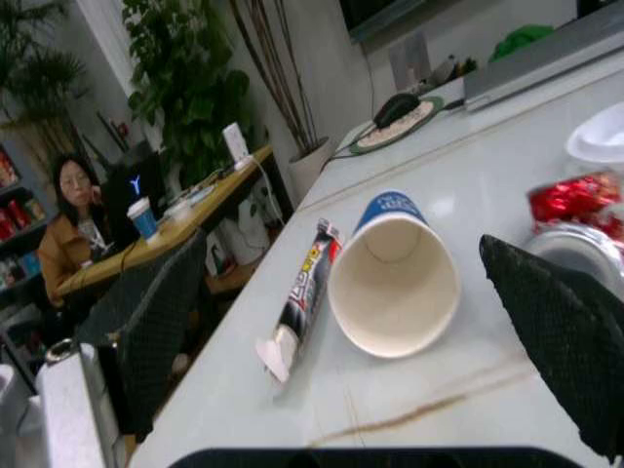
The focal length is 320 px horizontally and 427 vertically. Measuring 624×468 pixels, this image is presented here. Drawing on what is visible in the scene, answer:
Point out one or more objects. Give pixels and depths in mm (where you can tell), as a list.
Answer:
- cup (396, 278)
- tube wrapper (302, 288): 316 mm

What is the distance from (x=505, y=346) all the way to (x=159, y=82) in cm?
265.1

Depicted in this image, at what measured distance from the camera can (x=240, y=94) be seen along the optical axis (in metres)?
2.50

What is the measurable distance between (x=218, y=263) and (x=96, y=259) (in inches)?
51.11

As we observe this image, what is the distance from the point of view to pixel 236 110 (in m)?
2.56

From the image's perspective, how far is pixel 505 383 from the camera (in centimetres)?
18.8

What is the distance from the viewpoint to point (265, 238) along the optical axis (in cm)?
276.6

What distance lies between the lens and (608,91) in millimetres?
373

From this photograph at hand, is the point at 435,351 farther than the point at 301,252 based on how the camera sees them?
No

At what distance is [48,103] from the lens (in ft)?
9.71

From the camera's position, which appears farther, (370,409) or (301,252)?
(301,252)

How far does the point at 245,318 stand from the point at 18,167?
2.65 m

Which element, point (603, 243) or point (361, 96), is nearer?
point (603, 243)

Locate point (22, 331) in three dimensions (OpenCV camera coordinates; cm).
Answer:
(-206.7, 53.4, 226.2)

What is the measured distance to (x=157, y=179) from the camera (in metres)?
1.62

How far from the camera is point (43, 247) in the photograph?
66.57 inches

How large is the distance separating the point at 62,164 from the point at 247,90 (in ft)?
4.38

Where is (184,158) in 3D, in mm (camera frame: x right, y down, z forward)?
(-993, -450, 2521)
